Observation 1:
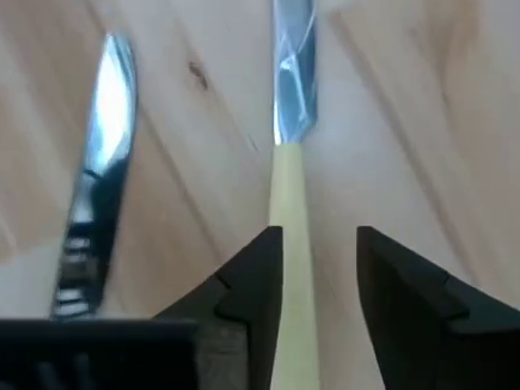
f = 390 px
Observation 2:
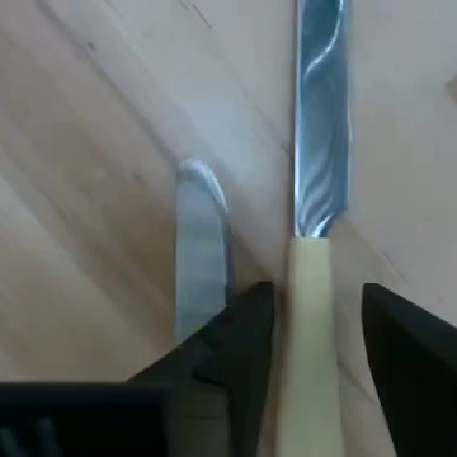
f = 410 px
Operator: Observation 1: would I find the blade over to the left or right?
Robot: left
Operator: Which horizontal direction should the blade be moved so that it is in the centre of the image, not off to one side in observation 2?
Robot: left
